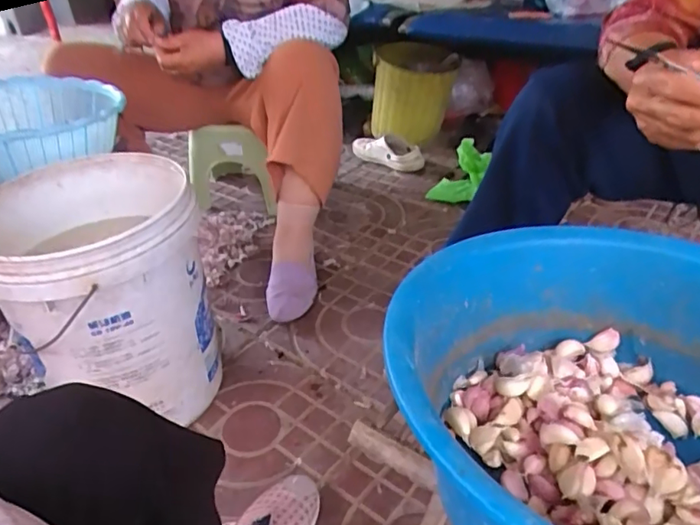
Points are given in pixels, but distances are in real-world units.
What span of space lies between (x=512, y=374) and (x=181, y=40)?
2.245 ft

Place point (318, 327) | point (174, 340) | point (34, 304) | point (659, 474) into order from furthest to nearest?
point (318, 327), point (174, 340), point (34, 304), point (659, 474)

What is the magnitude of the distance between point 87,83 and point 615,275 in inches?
35.13

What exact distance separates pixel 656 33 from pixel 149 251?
654mm

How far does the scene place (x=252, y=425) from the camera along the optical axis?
2.762 ft

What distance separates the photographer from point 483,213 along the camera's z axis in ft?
2.629

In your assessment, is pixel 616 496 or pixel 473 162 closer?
pixel 616 496

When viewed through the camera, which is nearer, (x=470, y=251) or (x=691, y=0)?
(x=470, y=251)

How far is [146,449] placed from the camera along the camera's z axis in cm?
44.3

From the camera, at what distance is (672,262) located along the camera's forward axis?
49.2 centimetres

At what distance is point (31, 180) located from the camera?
0.742 meters

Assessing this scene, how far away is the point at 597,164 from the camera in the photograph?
0.724 m

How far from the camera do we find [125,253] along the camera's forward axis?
0.623 metres

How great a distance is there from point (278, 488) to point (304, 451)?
100 mm

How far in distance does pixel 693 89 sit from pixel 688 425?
279 mm

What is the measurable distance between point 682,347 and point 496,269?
0.179 meters

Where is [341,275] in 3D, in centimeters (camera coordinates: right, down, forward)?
(-1.9, 2.8, 114.4)

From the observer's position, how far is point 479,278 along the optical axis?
0.486m

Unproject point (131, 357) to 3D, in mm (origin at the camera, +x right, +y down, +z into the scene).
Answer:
(-298, 129, 720)

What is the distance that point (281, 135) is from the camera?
95.0cm

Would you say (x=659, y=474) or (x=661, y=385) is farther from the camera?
(x=661, y=385)

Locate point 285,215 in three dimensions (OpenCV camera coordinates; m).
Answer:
(-0.123, -0.089, 1.021)

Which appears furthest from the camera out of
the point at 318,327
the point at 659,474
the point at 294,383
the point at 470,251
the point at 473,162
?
the point at 473,162
